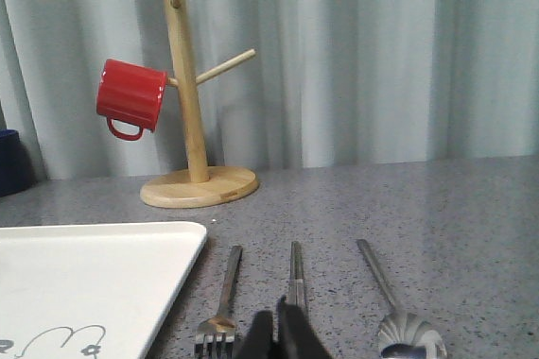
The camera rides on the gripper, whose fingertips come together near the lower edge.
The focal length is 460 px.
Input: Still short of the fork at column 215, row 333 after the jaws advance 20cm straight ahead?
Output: No.
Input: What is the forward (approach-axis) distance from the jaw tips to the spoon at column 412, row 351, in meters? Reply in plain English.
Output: Depth-wise, along the approach, the spoon at column 412, row 351 lies in front of the fingers by 0.118m.
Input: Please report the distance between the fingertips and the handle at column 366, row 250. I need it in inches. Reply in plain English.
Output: Distance from the claw tips to the handle at column 366, row 250 is estimated at 11.3in.
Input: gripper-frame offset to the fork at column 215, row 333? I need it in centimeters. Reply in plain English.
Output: The TCP reaches the fork at column 215, row 333 after a tool-frame translation of 3.6cm left, 9.0cm down and 13.4cm forward.
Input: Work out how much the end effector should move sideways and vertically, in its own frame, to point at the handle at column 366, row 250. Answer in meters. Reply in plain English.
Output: To center the handle at column 366, row 250 on the tool axis, the gripper moves 0.076m right and 0.095m down.
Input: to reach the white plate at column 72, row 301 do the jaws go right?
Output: No.
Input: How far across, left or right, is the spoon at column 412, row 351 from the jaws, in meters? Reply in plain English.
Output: Centering the tool tip on the spoon at column 412, row 351 calls for a sideways translation of 0.074m right.
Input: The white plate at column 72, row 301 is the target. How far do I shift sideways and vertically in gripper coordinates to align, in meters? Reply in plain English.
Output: The alignment correction needed for the white plate at column 72, row 301 in the gripper frame is 0.152m left and 0.111m down.
